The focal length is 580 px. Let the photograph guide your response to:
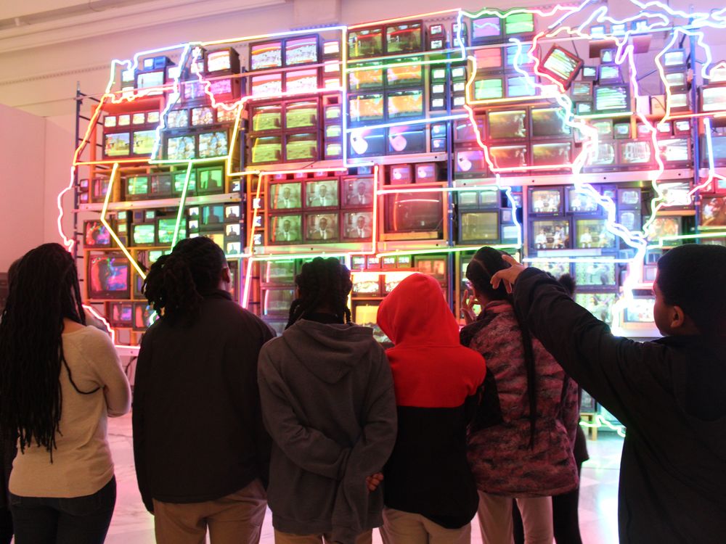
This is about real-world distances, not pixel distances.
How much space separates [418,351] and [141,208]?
19.0 feet

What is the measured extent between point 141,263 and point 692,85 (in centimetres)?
606

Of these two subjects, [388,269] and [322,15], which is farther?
[322,15]

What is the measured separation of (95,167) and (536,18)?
5497 millimetres

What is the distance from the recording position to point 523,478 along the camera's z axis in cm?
192

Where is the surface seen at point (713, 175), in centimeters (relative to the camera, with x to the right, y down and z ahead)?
(304, -84, 500)

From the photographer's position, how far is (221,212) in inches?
256

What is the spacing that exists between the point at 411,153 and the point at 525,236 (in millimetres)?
1403

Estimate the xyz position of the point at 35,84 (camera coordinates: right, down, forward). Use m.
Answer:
(-5.85, -3.35, 10.27)

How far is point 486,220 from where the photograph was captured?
555 centimetres

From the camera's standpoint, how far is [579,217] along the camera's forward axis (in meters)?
5.34

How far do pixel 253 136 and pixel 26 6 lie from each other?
6463 millimetres

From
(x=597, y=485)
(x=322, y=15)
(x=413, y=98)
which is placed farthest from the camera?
(x=322, y=15)

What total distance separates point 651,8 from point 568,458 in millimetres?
6493

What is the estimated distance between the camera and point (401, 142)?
583cm

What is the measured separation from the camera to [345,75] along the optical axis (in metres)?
5.89

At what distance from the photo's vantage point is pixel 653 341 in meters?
1.21

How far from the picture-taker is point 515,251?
5.48m

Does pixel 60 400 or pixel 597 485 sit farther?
pixel 597 485

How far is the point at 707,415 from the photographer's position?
3.51 feet

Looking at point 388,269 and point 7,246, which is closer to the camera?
point 388,269

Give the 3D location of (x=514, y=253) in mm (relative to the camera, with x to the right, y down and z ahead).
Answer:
(1445, -177, 5492)

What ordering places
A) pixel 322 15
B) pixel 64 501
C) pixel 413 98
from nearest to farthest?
pixel 64 501 → pixel 413 98 → pixel 322 15
